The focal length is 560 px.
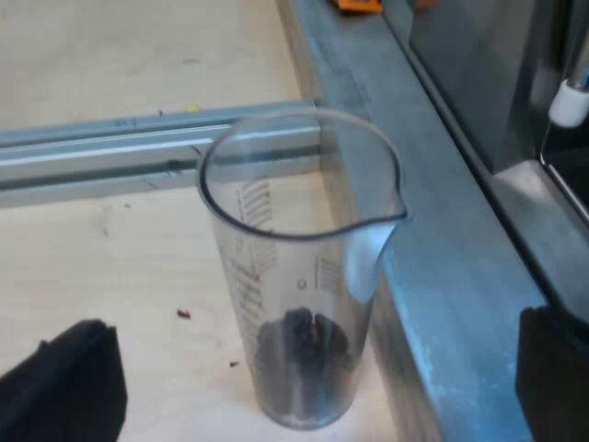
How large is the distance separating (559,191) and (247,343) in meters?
0.135

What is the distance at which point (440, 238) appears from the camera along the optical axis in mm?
209

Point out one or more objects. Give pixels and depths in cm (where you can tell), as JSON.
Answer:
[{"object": "wooden table", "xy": [110, 276], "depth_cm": 26.3}, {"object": "aluminium rail", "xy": [110, 147], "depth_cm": 28.6}, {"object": "measuring glass", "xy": [299, 276]}, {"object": "espresso machine", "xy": [443, 239], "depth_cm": 20.8}]

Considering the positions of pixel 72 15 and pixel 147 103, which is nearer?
pixel 147 103

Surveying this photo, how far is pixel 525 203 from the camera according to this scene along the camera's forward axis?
22.0 centimetres

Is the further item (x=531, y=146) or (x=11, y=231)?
(x=11, y=231)

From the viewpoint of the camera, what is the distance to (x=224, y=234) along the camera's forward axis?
0.452 ft

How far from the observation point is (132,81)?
383mm

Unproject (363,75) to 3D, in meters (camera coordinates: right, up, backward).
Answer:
(0.032, 0.083, -0.289)

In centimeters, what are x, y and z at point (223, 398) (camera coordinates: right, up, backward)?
(-3.1, -6.4, -21.9)

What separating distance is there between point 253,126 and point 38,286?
0.151 m

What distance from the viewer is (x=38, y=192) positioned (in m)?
0.293

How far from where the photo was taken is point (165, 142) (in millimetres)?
288

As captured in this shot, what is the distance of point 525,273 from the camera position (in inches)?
7.73

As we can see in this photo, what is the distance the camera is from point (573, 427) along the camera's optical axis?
0.323ft

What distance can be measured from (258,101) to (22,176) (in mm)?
148

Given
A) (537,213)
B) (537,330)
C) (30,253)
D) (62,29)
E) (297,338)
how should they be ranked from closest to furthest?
(537,330)
(297,338)
(537,213)
(30,253)
(62,29)

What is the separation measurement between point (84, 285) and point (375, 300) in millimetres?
136
